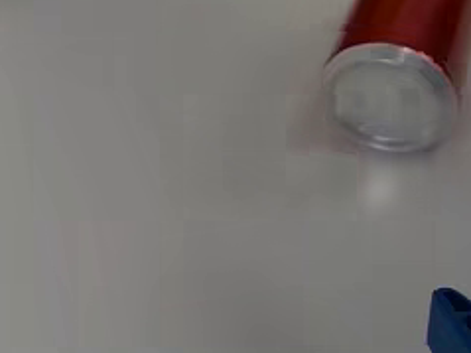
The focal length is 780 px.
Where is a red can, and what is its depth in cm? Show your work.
Position in the image: (403, 58)
Endpoints: (348, 20), (469, 47)
Apparent size = sqrt((469 - 348)^2 + (47 - 20)^2) = 124 px
Actual size: about 4.7 cm
Distance = focal length * actual size / apparent size = 780 * 4.7 / 124 = 29.6 cm
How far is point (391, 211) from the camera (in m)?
0.283
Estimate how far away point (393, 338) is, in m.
0.242
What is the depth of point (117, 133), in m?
0.350
